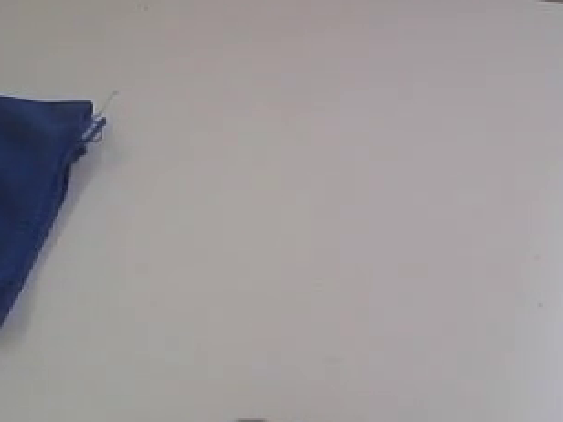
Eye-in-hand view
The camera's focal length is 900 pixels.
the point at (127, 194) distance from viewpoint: 17.3 in
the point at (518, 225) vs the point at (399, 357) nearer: the point at (399, 357)
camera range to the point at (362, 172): 18.5 in
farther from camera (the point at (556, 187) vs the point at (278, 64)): the point at (278, 64)
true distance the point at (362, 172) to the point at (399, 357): 5.4 in
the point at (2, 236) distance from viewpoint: 15.3 in
